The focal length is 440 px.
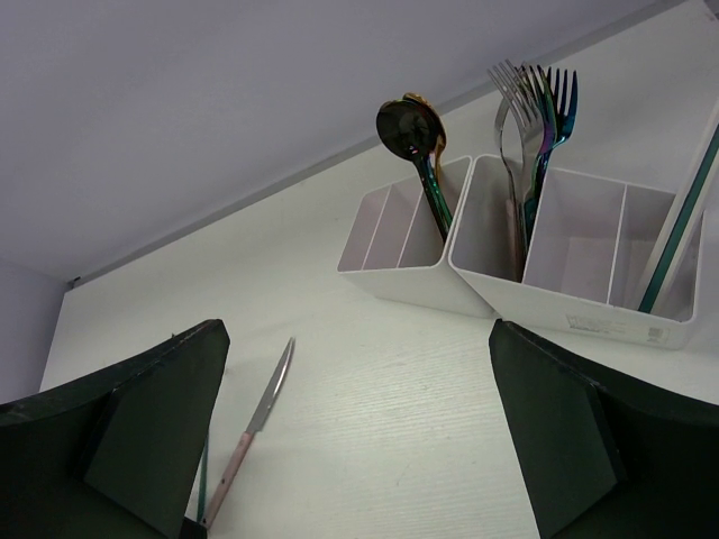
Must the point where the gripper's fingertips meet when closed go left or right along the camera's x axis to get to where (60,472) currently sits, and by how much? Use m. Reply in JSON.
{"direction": "left", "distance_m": 0.047}

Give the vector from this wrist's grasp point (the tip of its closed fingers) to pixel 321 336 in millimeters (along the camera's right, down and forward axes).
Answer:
(-39, 58, 363)

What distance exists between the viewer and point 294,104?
0.567 meters

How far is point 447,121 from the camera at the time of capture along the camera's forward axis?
1.772ft

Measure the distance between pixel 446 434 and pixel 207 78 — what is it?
474 mm

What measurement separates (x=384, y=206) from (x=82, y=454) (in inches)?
14.39

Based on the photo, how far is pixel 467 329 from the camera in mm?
423

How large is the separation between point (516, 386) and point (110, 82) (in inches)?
22.85

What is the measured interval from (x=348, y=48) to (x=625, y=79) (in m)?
0.292

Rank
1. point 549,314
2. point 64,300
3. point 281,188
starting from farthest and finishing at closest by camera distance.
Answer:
point 64,300, point 281,188, point 549,314

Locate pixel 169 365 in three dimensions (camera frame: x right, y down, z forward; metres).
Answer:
(-0.045, 0.024, 0.107)

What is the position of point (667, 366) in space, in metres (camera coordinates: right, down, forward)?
(0.235, 0.075, 0.330)

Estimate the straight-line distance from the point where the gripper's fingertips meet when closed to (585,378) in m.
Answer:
0.076

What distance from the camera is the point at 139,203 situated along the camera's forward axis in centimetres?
72.2

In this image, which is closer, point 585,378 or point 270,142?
point 585,378

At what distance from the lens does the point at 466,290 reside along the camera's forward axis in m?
0.355

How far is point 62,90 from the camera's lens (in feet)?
1.730

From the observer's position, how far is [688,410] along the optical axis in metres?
0.069

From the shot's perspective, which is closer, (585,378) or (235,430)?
(585,378)

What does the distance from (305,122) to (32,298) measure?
2.252 ft

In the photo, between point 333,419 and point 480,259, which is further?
point 333,419

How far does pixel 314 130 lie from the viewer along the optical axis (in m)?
0.607

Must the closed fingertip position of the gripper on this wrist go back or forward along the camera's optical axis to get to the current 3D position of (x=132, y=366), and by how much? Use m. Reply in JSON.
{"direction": "back", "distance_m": 0.049}

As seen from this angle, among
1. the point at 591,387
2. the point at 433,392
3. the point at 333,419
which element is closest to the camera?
the point at 591,387

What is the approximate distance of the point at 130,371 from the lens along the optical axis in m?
0.097

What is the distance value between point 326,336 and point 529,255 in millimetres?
271

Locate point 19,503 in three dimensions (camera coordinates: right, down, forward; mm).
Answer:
(-48, 34, 63)
